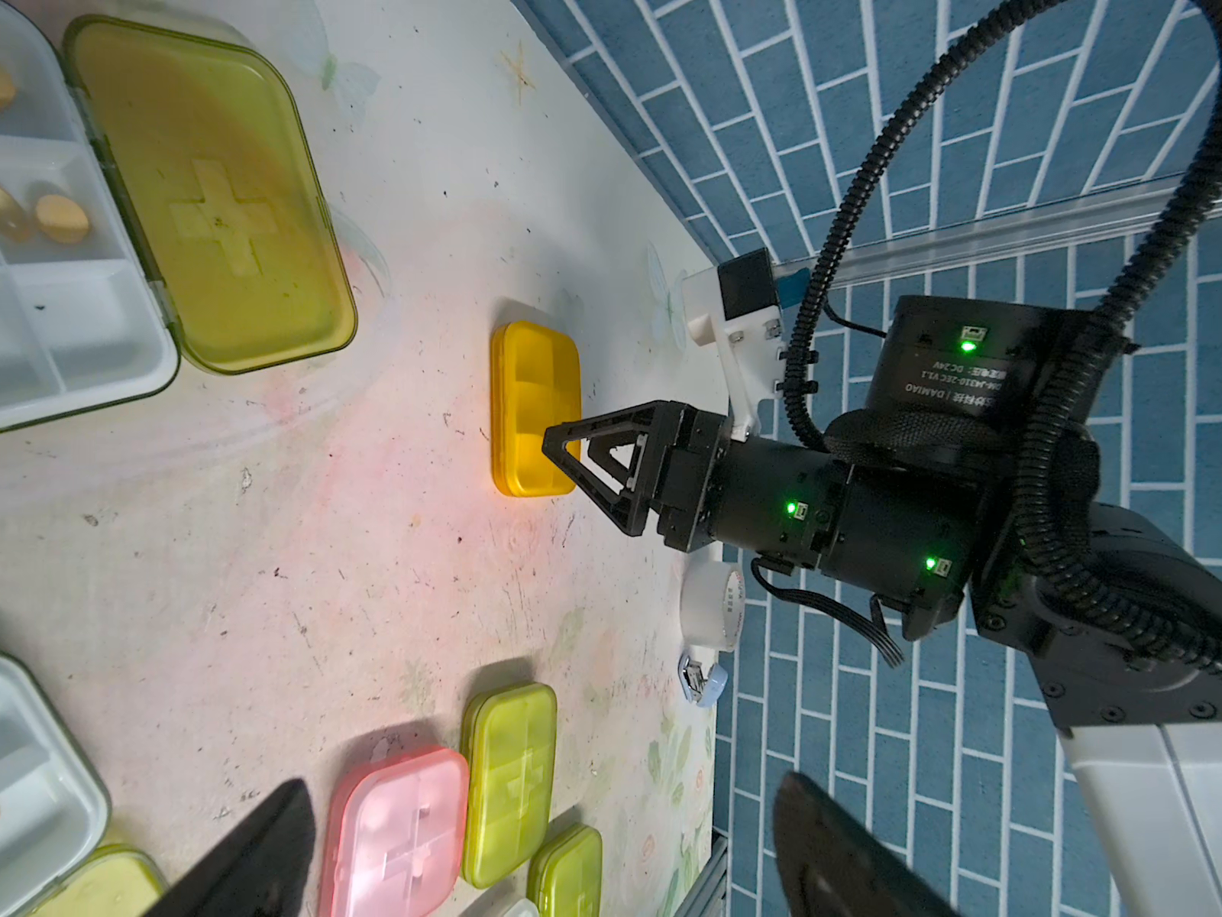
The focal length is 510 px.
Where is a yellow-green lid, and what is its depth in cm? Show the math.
Location: (190, 103)
Edge pixels: (126, 214), (307, 147)
Size in pixels = sqrt((307 - 126)**2 + (214 - 147)**2) = 193 px
Physical size ~ 7.3 cm
Distance = focal length * physical size / size in pixels = 510 * 7.3 / 193 = 19.3 cm
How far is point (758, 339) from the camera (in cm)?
24.5
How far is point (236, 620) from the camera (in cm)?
19.5
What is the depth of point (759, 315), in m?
0.240
